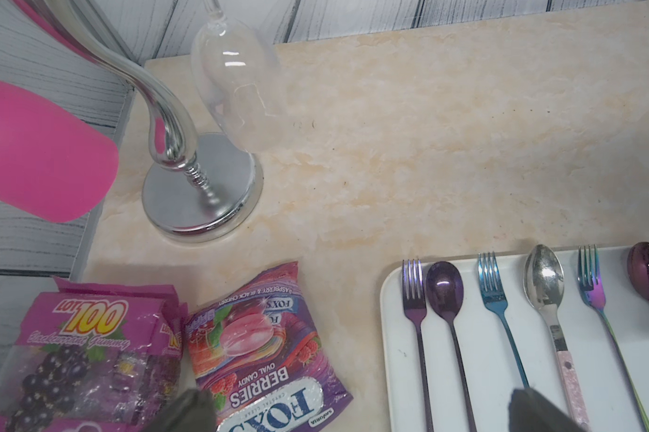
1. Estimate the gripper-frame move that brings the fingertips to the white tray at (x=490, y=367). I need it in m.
Right by 0.134 m, down by 0.164 m, forward by 0.143 m.
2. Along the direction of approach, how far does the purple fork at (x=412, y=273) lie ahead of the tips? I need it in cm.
Approximately 20.5 cm.
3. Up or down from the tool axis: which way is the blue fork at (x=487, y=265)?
Down.
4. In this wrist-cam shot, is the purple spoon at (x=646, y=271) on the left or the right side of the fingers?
Right.
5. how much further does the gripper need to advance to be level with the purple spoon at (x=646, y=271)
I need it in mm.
Approximately 194 mm.
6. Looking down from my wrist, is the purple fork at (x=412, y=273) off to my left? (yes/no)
No.
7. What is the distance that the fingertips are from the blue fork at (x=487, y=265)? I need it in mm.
Approximately 276 mm.
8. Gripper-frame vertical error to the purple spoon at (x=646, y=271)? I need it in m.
Down by 0.097 m.
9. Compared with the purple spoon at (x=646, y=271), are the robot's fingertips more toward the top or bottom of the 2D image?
Bottom.
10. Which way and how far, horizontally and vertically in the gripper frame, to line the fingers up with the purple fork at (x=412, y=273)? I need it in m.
Right by 0.067 m, down by 0.109 m.
